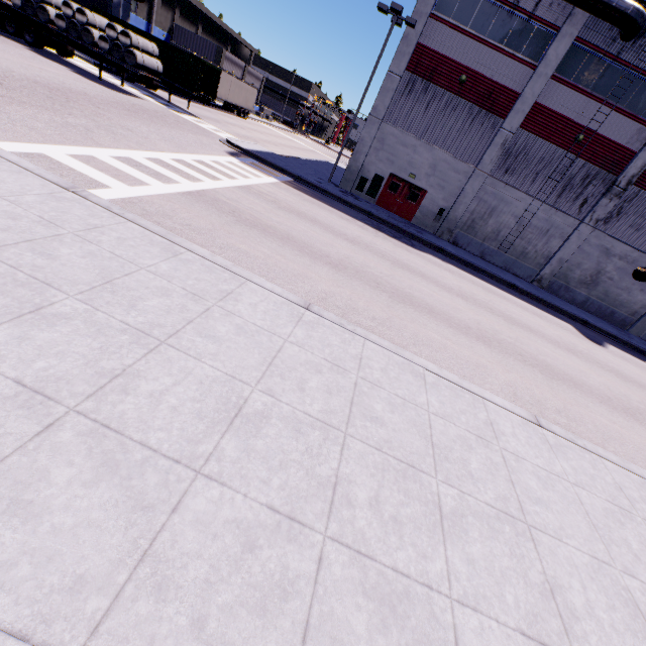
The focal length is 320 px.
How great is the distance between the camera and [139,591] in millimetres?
2092

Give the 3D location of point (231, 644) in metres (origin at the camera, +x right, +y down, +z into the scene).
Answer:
(-0.58, 2.06, 2.07)

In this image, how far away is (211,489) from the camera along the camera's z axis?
9.16ft

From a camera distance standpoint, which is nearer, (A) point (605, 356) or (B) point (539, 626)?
(B) point (539, 626)

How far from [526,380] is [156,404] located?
8.91m

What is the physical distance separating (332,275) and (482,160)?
18643mm

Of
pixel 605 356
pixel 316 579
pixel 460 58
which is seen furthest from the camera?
pixel 460 58

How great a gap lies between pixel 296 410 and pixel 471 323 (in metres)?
8.64

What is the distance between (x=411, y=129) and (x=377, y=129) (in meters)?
2.28

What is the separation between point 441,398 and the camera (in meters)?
5.57

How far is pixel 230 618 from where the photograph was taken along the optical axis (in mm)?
2168

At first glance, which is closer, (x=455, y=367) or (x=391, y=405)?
(x=391, y=405)

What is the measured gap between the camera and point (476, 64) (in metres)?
19.6

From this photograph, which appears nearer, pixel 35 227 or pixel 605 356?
pixel 35 227

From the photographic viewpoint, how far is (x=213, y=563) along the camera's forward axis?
237 centimetres

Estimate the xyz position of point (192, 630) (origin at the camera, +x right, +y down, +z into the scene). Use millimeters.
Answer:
(-828, 1948, 2047)

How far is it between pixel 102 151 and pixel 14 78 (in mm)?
7244

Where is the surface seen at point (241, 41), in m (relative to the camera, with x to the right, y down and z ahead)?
(-15.62, -54.04, 62.09)

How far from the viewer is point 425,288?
469 inches

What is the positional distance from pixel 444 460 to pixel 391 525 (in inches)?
57.3

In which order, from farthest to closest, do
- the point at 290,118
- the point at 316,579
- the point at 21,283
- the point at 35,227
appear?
1. the point at 290,118
2. the point at 35,227
3. the point at 21,283
4. the point at 316,579

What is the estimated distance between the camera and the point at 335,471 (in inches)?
136

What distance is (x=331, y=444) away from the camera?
3.74 metres
